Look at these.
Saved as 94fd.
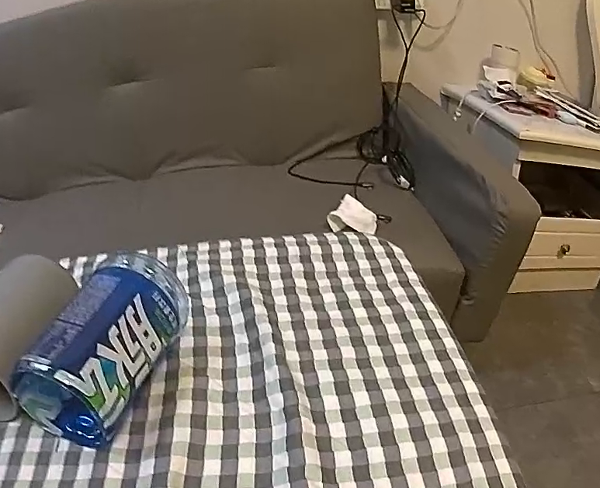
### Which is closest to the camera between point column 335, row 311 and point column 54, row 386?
Point column 54, row 386 is closer.

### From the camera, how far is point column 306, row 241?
It's about 42.0 cm away.

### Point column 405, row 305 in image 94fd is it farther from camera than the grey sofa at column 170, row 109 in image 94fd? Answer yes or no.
no

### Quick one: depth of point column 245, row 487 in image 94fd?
Its depth is about 22.1 cm.

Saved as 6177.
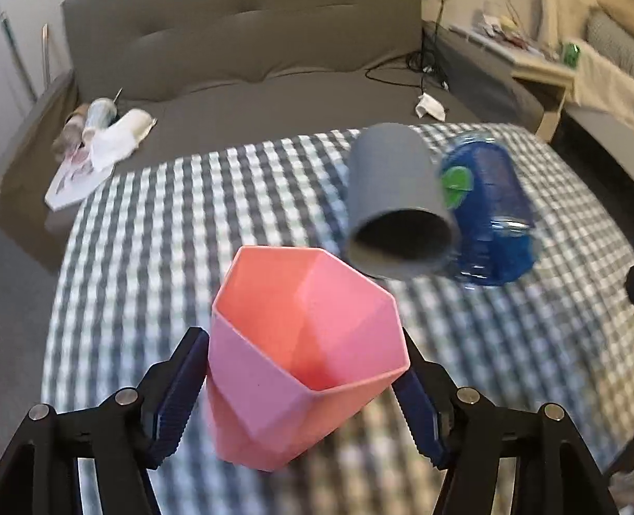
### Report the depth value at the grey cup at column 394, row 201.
It's 17.1 cm away.

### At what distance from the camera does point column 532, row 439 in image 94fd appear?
Close to 82.3 cm.

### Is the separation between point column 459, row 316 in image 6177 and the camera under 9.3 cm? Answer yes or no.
no

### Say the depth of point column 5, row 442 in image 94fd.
About 23.0 cm from the camera.

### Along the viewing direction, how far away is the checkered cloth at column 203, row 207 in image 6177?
Depth: 25.8 cm.

